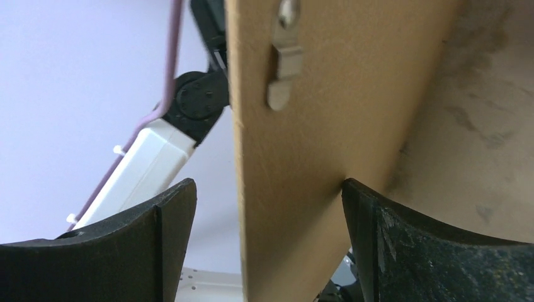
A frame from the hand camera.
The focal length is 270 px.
- how much distance between gripper fingers and the small metal clip
- 8.8 cm.
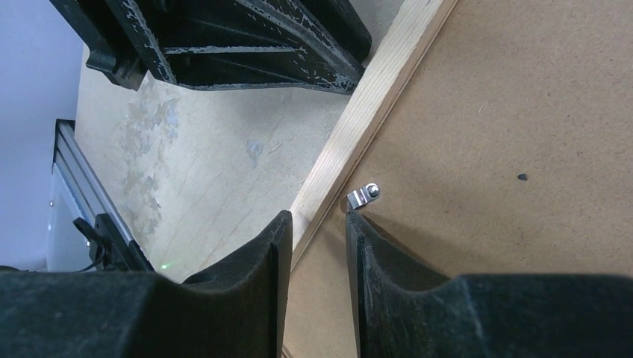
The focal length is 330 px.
- how much distance between gripper fingers and the small metal clip
- 2.3 cm.
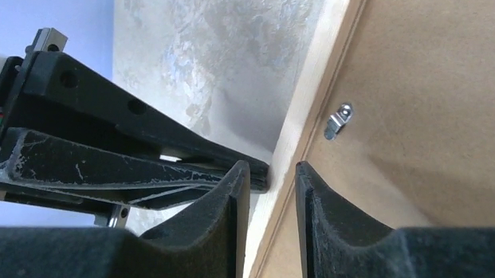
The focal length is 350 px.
- how much distance between gripper fingers and the small metal clip at column 340, row 118
- 4.3 cm.
